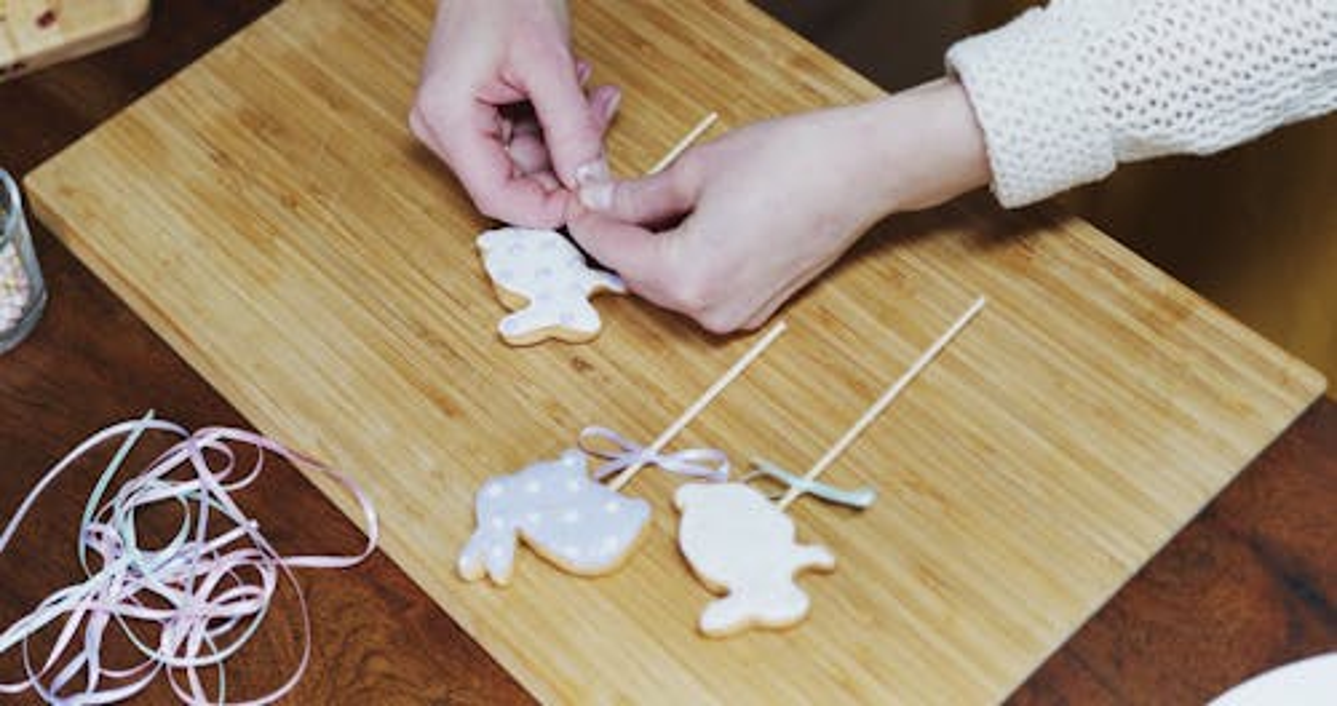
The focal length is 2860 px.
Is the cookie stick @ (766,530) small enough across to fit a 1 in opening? nope
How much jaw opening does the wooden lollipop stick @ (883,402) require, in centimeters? 0.4 cm
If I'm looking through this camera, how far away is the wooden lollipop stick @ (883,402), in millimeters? 1131 mm
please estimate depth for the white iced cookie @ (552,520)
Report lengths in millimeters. 1088 mm
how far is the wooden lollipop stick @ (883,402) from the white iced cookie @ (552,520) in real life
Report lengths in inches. 5.7 in
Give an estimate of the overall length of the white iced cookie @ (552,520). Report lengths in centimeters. 6.9 cm
